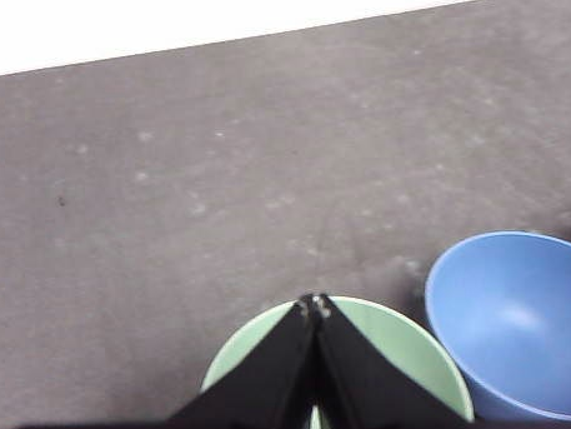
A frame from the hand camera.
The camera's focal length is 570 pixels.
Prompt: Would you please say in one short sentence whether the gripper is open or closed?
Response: The gripper is closed.

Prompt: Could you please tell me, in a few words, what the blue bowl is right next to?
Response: The green bowl

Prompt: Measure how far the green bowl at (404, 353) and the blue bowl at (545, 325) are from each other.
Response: about 0.136 metres

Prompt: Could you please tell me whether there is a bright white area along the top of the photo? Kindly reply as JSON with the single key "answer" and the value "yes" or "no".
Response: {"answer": "yes"}

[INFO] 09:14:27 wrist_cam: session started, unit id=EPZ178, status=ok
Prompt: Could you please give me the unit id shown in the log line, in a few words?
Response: EPZ178

